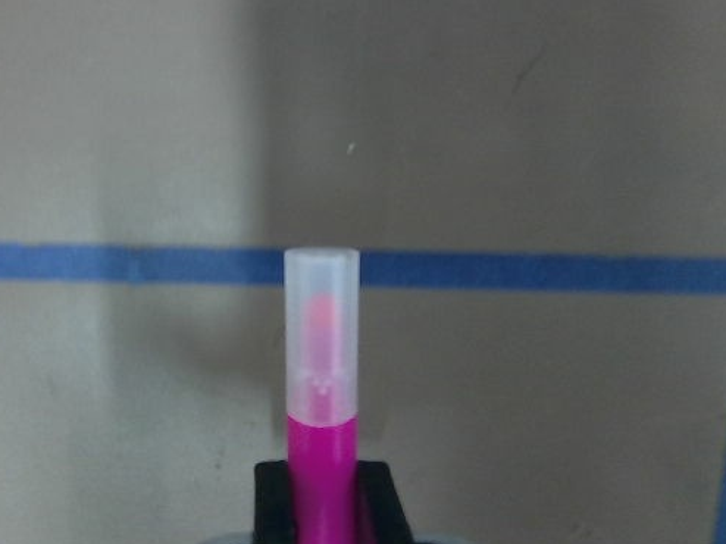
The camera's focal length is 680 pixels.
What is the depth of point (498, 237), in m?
0.183
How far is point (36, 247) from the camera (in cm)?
18.4
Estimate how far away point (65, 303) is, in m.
0.186
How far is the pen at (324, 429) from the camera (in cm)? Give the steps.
Actual size ~ 1.5 cm
Endpoints: (288, 429), (356, 429)
Size in the image = 356 - 288 = 68 px
Depth = focal length * actual size / size in the image = 680 * 1.5 / 68 = 15.0 cm
